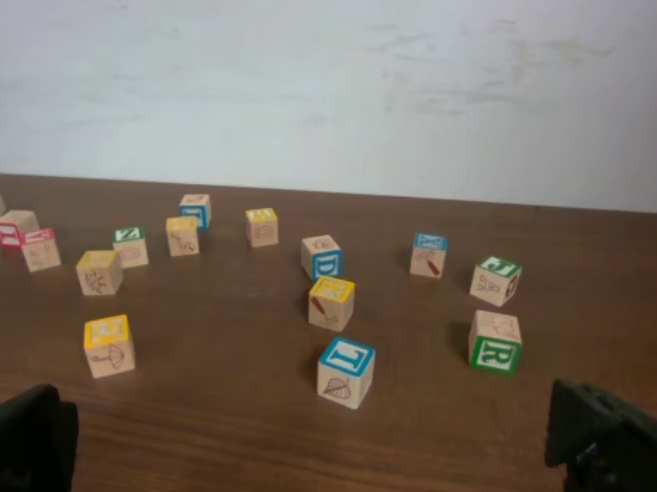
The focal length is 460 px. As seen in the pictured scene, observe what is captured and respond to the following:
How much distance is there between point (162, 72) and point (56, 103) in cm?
17.0

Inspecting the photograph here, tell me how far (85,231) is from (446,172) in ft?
1.49

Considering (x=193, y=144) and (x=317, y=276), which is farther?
(x=193, y=144)

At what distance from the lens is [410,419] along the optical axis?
0.30 metres

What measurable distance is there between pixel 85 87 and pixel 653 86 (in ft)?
2.27

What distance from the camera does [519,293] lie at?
17.31 inches

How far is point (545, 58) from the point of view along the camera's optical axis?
530mm

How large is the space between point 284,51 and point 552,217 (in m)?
0.39

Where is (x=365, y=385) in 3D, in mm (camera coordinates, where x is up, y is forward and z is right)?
(-94, 308, 24)

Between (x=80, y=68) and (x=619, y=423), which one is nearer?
(x=619, y=423)

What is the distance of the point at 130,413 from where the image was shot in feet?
0.96

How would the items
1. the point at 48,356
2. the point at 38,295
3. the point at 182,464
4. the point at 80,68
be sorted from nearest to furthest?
1. the point at 182,464
2. the point at 48,356
3. the point at 38,295
4. the point at 80,68

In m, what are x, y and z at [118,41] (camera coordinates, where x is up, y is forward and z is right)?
(0.261, 0.557, -0.268)

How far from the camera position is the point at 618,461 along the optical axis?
7.7cm

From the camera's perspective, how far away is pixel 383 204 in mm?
605

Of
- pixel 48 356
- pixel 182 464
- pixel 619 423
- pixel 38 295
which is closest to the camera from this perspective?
pixel 619 423

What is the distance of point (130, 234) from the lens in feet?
1.46

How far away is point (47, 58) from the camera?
57.4 centimetres

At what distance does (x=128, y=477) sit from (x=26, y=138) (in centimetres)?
58.3

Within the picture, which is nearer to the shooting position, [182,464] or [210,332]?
[182,464]

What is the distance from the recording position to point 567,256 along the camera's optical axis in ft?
1.66

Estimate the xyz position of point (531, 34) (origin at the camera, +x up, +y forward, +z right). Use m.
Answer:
(0.232, 0.519, 0.220)

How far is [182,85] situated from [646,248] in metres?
0.58
